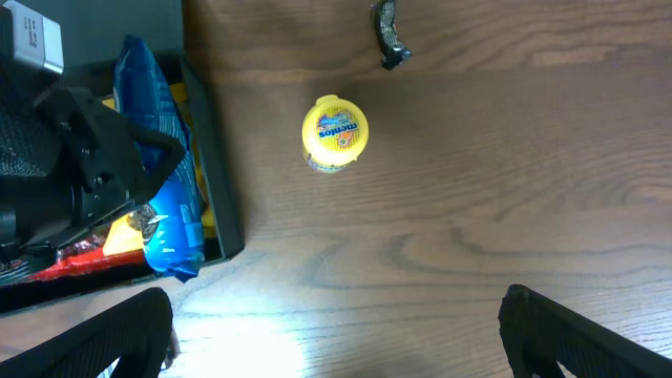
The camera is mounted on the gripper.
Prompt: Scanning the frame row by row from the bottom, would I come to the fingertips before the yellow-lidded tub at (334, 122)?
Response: yes

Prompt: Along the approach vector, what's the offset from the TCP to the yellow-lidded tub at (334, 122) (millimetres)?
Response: 209 mm

